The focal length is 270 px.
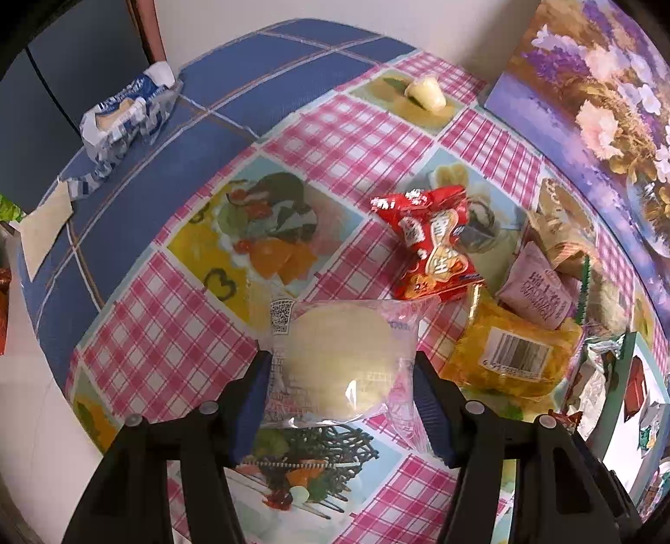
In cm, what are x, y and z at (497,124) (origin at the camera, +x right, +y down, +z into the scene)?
(21.4, -20.1, 26.7)

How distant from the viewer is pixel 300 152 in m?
0.22

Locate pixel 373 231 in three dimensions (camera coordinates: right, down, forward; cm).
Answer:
(2.9, -3.1, 19.7)

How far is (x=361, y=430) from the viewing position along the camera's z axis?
149 millimetres

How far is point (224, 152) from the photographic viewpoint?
0.721ft

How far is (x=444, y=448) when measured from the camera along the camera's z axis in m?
0.06

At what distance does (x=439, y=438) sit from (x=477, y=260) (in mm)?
165

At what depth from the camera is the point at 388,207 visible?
16.2 centimetres

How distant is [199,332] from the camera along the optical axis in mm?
165

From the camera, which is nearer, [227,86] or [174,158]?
[174,158]

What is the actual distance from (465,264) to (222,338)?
16.9cm

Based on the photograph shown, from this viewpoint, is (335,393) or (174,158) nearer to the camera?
(335,393)

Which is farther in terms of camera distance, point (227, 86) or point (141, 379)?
point (227, 86)

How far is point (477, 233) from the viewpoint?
8.03 inches

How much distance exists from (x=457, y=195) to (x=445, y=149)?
0.352ft

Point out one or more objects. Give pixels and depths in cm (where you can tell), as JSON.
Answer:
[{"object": "barcode", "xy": [509, 345], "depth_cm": 12.2}, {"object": "small pale jelly cup", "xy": [427, 94], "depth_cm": 23.7}, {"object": "pink packet", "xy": [537, 293], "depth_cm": 15.5}, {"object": "blue-white wrapper", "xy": [127, 116]}, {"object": "red packet", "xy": [431, 241], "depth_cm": 14.6}, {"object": "clear-wrapped pale round cake", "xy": [340, 358]}]

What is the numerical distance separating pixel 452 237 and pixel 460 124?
0.19m

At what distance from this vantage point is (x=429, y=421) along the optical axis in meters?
0.08
